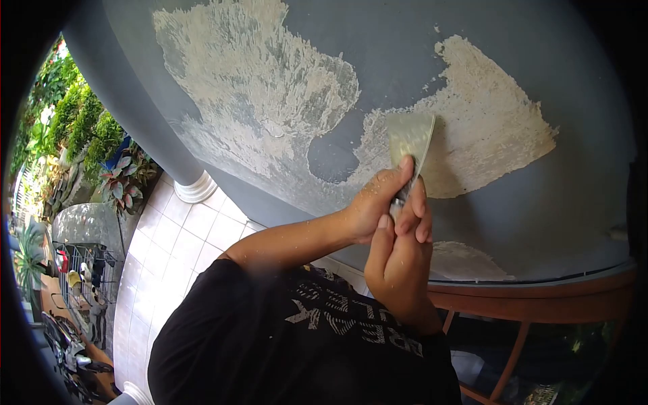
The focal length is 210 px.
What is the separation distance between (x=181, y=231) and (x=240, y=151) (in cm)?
159.0

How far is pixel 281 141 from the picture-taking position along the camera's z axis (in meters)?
0.353

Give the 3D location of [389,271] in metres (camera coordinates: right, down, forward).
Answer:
(0.062, 0.061, 0.190)

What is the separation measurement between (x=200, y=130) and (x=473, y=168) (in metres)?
0.563

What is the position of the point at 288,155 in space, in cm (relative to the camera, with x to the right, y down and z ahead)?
(-7.2, -10.4, 38.7)

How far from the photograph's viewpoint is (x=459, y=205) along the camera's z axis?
0.285 m

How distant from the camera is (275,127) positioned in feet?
1.040

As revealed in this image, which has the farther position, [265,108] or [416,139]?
[265,108]

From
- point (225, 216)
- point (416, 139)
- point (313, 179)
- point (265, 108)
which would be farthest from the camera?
point (225, 216)

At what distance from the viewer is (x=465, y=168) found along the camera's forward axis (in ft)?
0.716

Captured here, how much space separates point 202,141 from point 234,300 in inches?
18.63

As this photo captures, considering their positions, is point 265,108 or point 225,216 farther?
point 225,216

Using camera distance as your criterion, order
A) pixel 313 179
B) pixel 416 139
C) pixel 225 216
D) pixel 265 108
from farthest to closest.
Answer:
pixel 225 216 → pixel 313 179 → pixel 265 108 → pixel 416 139

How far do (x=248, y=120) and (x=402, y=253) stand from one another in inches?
12.50

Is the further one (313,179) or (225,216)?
(225,216)

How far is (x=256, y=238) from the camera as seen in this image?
311 millimetres

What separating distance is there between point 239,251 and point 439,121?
0.327m

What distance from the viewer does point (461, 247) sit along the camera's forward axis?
42.5 centimetres

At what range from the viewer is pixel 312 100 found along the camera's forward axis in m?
0.231

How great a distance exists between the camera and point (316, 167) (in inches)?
15.62

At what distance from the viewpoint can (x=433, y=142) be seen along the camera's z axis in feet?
0.684

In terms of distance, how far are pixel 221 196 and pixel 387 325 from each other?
71.16 inches

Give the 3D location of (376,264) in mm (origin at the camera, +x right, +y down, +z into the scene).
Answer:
(51, 56, 199)
